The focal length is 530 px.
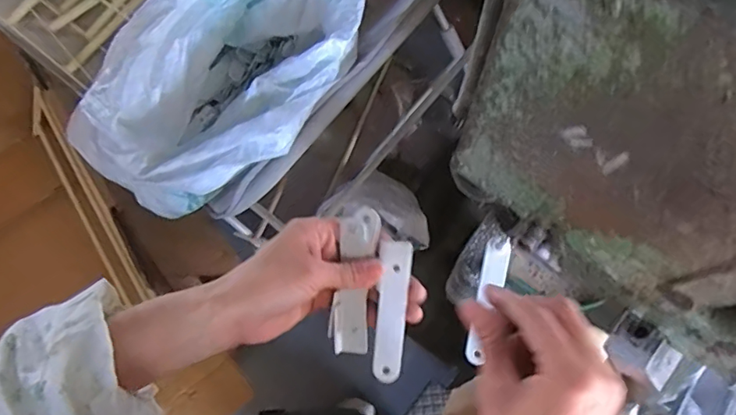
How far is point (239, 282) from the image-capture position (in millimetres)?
347

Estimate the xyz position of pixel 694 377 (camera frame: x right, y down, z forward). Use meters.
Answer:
(0.715, 0.373, 1.158)

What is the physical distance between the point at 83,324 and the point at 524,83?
1.041ft

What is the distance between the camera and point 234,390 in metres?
1.234

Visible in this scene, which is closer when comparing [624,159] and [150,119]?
[624,159]

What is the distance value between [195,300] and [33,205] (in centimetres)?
118.7

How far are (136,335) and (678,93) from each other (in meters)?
0.339

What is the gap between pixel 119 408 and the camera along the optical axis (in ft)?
1.106

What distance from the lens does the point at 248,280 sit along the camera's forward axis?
347mm

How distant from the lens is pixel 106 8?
806 mm

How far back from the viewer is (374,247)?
15.04 inches

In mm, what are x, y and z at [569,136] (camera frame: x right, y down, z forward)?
(52, -18, 136)

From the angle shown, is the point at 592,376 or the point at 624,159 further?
the point at 592,376

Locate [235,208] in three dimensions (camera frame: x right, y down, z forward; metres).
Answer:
(-0.149, 0.001, 0.596)

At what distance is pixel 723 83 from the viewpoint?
9.4 centimetres

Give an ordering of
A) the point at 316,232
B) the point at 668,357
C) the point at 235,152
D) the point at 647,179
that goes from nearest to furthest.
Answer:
the point at 647,179 → the point at 668,357 → the point at 316,232 → the point at 235,152

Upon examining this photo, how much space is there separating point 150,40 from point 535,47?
564 millimetres

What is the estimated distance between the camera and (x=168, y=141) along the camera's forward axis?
0.659 m

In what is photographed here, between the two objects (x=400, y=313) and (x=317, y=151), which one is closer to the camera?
(x=400, y=313)

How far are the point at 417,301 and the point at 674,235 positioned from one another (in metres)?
0.245

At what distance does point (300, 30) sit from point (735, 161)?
1.900ft

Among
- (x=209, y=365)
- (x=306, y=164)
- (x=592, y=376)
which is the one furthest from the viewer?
(x=306, y=164)

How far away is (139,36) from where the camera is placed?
57.9cm
